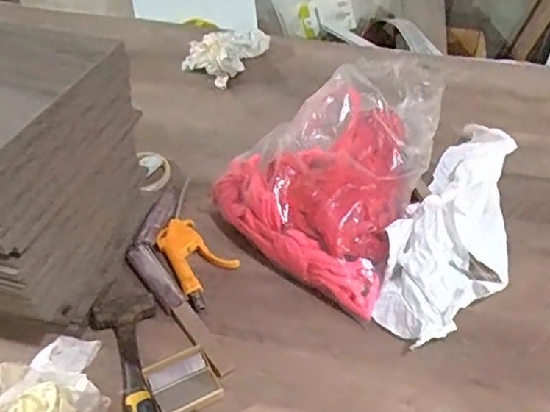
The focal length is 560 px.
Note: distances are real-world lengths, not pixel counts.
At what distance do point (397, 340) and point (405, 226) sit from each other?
142 mm

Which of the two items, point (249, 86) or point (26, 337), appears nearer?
point (26, 337)

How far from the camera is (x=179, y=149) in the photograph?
925 millimetres

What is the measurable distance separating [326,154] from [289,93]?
0.868 ft

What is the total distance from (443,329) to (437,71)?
2.015ft

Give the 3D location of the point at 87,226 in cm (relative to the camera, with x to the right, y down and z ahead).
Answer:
(-20.9, 2.3, 62.1)

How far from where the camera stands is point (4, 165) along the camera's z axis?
447mm

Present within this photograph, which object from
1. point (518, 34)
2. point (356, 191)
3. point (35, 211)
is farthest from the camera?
point (518, 34)

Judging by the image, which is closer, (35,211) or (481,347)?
(35,211)

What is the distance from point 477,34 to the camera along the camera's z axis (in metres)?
2.065

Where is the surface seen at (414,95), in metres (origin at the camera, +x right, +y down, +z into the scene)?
(0.190, -0.151, 0.761)

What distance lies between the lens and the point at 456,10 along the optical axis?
2043 mm

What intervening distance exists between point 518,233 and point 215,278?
1.375 ft

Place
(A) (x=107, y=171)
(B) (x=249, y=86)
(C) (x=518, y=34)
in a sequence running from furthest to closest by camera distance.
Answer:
(C) (x=518, y=34) → (B) (x=249, y=86) → (A) (x=107, y=171)

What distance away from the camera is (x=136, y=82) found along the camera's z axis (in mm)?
933

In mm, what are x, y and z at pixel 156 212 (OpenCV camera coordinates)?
(-168, 9, 789)

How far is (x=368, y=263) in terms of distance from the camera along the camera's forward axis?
0.680m

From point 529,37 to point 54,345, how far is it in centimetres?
192.9

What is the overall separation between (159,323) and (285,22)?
222.2 cm

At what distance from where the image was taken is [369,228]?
696mm

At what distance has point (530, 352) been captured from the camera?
0.644 m

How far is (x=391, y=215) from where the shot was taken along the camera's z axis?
730 millimetres

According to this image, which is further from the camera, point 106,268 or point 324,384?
point 106,268
